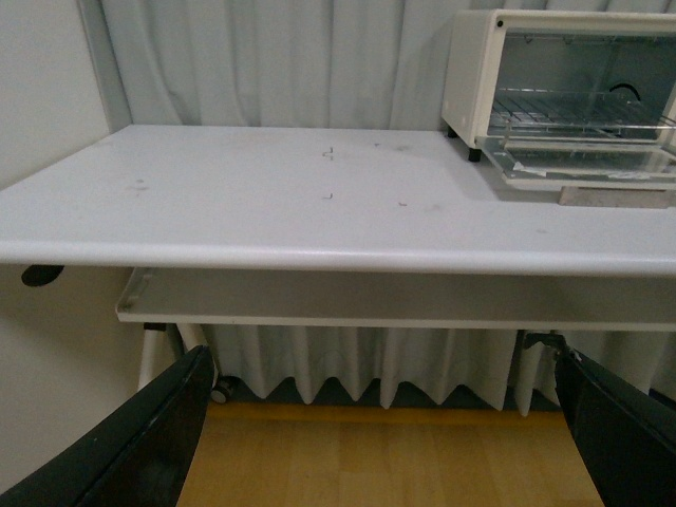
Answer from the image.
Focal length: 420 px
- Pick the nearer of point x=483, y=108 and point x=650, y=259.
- Point x=650, y=259.
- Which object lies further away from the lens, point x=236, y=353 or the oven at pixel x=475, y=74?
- Point x=236, y=353.
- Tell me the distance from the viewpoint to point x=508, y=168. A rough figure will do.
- Approx. 20 in.
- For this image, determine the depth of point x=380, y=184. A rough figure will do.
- Approx. 23 in.
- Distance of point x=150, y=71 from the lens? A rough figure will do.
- Approx. 29 in.
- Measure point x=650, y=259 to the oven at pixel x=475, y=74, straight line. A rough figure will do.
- Approx. 13 in.
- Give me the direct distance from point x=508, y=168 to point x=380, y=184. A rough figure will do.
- Approx. 6 in.
